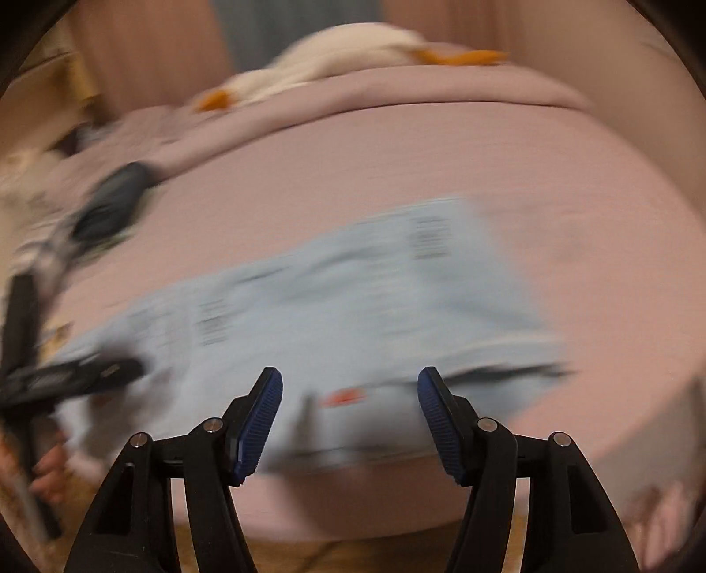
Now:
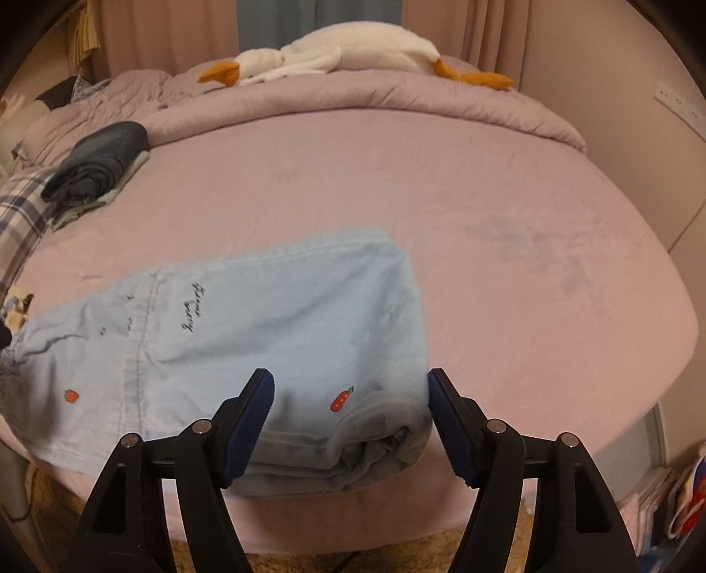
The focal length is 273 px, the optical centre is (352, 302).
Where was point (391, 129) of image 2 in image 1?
[378, 126]
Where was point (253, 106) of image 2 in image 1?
[248, 128]
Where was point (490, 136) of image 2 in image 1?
[484, 114]
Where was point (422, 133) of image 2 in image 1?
[409, 124]
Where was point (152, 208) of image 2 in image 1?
[163, 236]
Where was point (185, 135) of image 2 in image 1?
[192, 164]
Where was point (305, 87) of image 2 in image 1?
[293, 101]
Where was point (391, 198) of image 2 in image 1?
[366, 194]
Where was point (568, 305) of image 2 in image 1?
[564, 279]
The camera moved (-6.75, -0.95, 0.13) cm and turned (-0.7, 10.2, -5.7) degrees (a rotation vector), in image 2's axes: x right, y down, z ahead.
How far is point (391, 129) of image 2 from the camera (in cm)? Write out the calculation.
Same point in image 1: (378, 126)
Lens distortion: too large to triangulate
Depth by eye ≈ 42.4 cm
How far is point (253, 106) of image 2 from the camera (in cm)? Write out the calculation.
Same point in image 1: (248, 128)
Lens distortion: too large to triangulate
Depth by eye ≈ 44.6 cm
